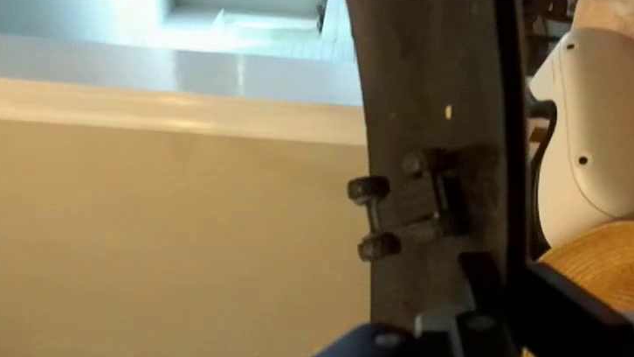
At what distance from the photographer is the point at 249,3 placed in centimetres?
458.1

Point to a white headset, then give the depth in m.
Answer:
(611, 138), 0.442 m

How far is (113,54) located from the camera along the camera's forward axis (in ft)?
5.06

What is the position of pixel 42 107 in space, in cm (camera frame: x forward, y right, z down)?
(144.4, -57.2, -14.6)

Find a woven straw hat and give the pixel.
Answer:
(629,269)

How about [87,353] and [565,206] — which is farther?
[87,353]

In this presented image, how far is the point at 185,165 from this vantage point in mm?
1524

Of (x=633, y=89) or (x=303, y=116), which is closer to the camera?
(x=633, y=89)

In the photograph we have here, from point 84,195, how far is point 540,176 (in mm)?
1324

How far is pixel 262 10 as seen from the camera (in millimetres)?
4637

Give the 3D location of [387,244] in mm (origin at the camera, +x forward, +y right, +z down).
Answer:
(194, 22, 20)

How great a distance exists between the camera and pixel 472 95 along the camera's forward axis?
0.15m

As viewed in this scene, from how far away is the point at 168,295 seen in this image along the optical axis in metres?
1.84

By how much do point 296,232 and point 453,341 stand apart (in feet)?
5.04

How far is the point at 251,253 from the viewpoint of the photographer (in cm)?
170.5

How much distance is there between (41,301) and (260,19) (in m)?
3.11

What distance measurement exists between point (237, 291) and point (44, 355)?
71.8cm

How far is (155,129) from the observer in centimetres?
146.2
